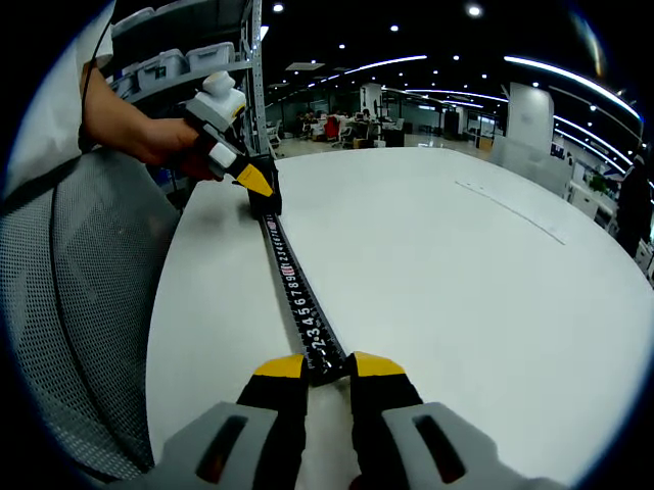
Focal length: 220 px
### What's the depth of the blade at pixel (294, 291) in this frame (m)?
0.168 m.

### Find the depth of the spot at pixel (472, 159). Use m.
0.732 m.

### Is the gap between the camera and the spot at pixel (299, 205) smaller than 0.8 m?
Yes.

